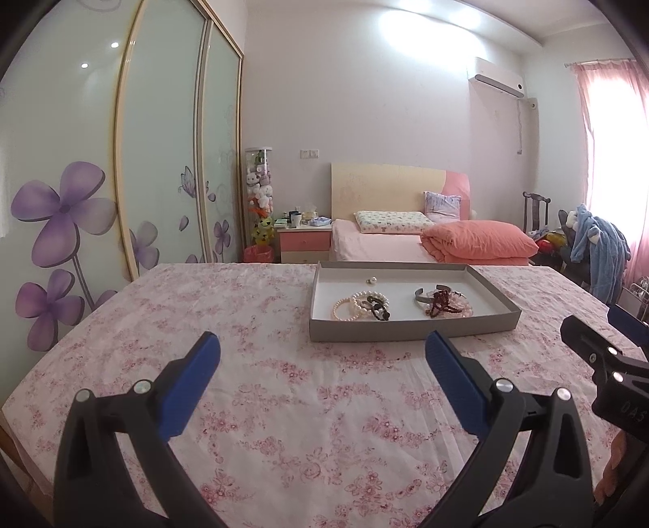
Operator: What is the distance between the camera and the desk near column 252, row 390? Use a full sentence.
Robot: The distance from the camera to the desk near column 252, row 390 is 23.1 cm.
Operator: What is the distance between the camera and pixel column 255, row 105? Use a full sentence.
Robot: The distance from the camera to pixel column 255, row 105 is 201.8 cm.
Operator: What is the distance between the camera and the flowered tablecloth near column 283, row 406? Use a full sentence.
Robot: The distance from the camera to the flowered tablecloth near column 283, row 406 is 21.4 cm.
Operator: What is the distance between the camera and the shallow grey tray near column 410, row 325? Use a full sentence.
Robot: The distance from the camera to the shallow grey tray near column 410, row 325 is 29.6 cm.
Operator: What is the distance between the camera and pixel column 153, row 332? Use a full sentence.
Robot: The distance from the camera to pixel column 153, row 332 is 30.4 cm.
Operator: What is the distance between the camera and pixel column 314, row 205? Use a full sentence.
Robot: The distance from the camera to pixel column 314, row 205 is 239.3 cm.
